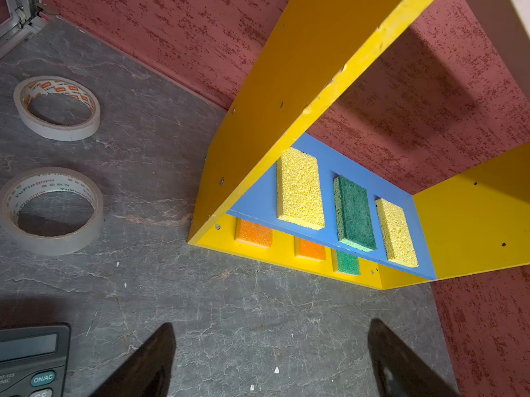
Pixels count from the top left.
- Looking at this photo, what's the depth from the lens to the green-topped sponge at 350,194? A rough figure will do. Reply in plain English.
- The depth at the green-topped sponge at 350,194 is 405mm.
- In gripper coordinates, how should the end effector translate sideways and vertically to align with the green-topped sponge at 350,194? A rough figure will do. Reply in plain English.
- The sideways and vertical offset from the gripper's axis to the green-topped sponge at 350,194 is 143mm right and 82mm down.
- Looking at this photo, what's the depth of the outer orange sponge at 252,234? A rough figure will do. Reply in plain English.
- The depth at the outer orange sponge at 252,234 is 418mm.
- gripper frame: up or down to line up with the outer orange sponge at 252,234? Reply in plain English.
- For pointing at the outer orange sponge at 252,234, the required vertical shift in the gripper frame is down.
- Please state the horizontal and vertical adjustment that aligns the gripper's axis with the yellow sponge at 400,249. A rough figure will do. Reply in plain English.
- In the gripper frame, pointing the fingers straight at the yellow sponge at 400,249 calls for a shift of 245mm right and 179mm down.
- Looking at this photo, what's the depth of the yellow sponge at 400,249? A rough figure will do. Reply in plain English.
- The depth at the yellow sponge at 400,249 is 431mm.
